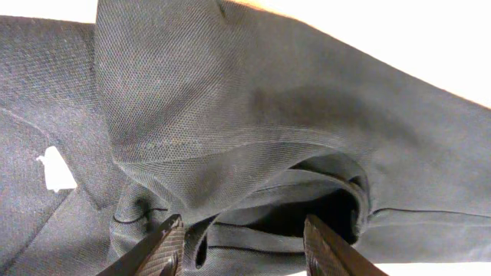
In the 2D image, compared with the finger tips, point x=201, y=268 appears lower.
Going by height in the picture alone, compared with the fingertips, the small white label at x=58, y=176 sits higher.
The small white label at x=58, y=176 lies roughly 12.4 cm from the fingertips.
